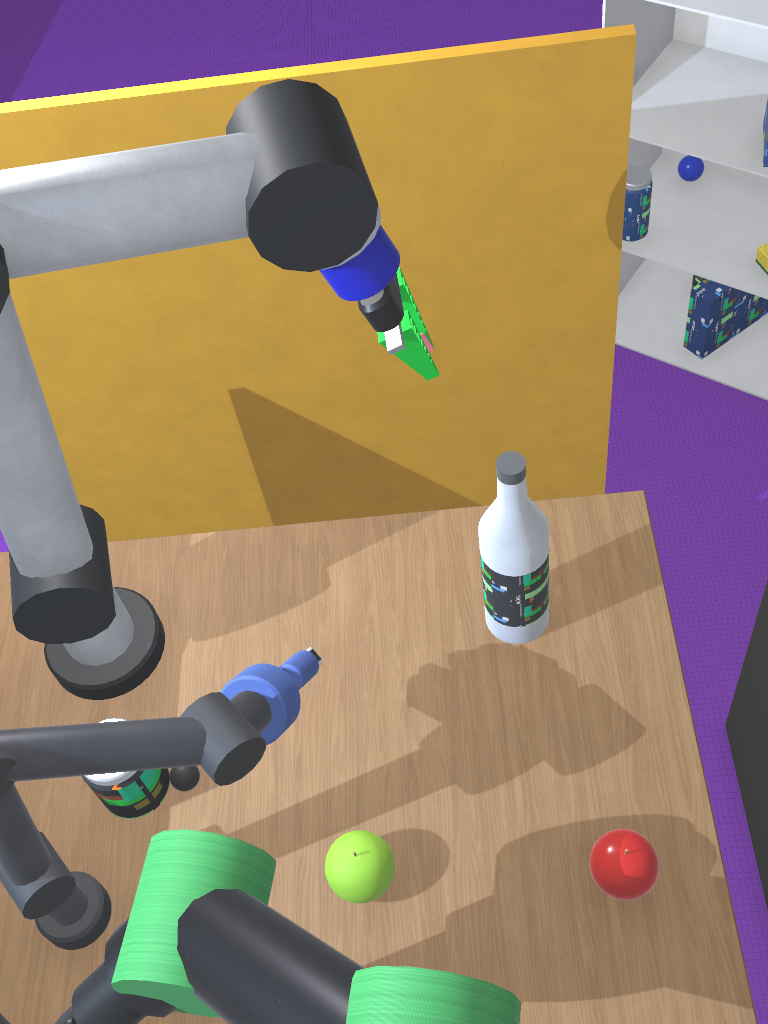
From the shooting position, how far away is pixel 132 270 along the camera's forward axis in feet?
5.05

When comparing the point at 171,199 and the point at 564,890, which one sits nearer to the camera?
the point at 171,199

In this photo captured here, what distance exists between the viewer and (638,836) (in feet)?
3.82

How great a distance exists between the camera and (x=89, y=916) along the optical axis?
120.1cm

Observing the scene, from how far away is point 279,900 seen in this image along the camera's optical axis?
1223 millimetres

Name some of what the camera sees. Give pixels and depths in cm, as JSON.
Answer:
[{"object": "ball", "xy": [184, 777], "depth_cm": 128.3}]

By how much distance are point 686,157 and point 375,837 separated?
1818mm

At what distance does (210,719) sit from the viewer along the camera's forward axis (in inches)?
40.17

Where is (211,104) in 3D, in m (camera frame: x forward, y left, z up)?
(1.338, 0.200, 0.473)

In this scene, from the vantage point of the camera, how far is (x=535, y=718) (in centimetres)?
131.1

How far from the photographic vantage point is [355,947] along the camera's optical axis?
118.6 centimetres

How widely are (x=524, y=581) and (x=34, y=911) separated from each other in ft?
1.96

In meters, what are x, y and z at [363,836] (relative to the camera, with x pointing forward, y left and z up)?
(1.190, 0.021, -0.335)

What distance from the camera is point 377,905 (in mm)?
1208

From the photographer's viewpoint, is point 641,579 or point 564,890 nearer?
point 564,890

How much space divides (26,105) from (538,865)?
1031mm

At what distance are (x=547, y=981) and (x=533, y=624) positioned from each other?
0.39 metres

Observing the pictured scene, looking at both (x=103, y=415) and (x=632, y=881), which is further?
(x=103, y=415)
